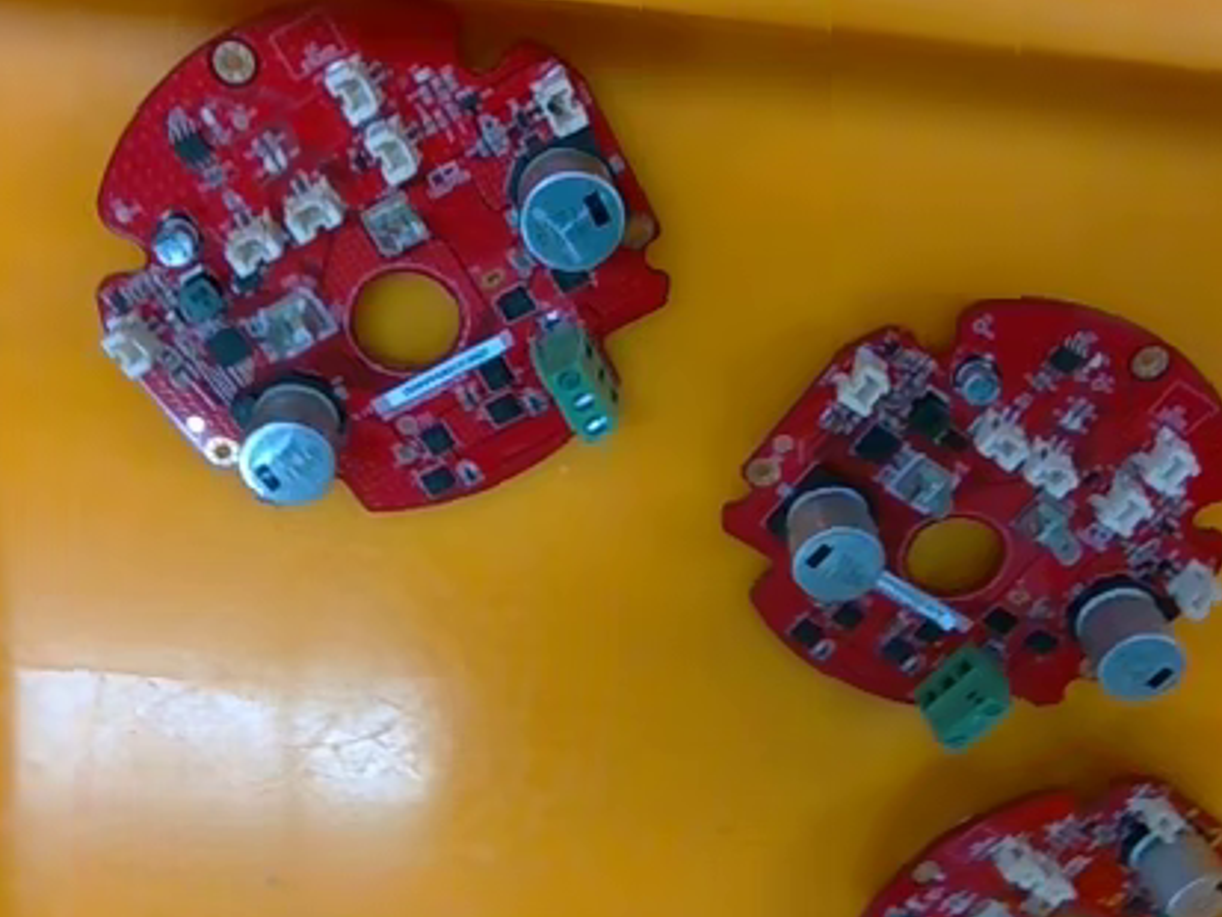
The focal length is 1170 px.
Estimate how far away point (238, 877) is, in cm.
26.1
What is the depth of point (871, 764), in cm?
25.2
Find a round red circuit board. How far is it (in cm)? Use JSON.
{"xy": [1084, 451], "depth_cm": 20.7}
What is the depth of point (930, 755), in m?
0.252
